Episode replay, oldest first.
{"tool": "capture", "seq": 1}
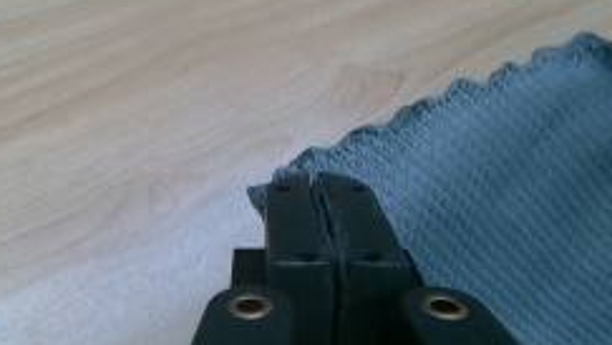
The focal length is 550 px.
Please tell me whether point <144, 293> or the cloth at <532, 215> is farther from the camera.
point <144, 293>

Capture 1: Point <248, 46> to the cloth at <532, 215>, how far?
158 mm

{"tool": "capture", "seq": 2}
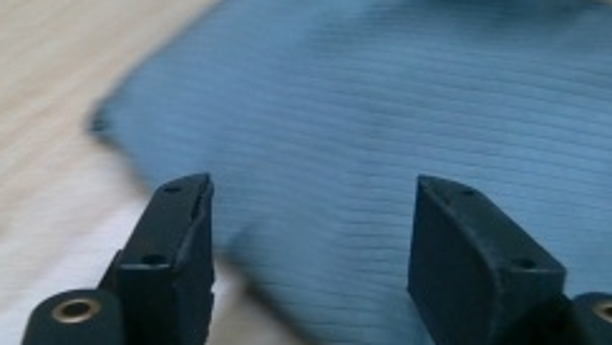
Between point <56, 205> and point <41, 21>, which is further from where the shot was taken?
point <41, 21>

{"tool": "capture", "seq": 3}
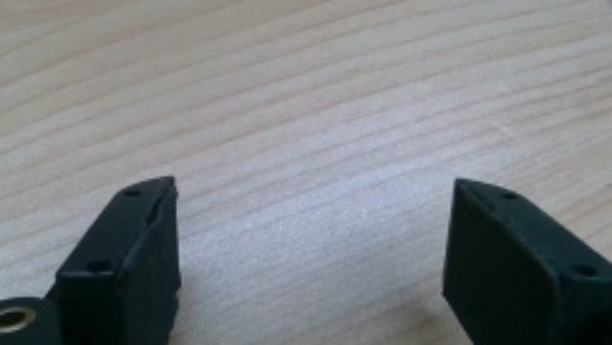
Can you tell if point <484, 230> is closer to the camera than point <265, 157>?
yes

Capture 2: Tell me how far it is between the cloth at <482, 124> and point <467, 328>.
75 mm

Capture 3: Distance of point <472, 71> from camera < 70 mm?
no

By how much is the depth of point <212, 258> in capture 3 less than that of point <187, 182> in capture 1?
89 mm

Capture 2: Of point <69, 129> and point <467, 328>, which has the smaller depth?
point <467, 328>

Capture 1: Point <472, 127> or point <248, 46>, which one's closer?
point <472, 127>

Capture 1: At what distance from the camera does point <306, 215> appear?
90 mm

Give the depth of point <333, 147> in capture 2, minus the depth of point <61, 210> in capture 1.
-49 mm

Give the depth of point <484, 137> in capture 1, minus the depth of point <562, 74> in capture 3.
-41 mm

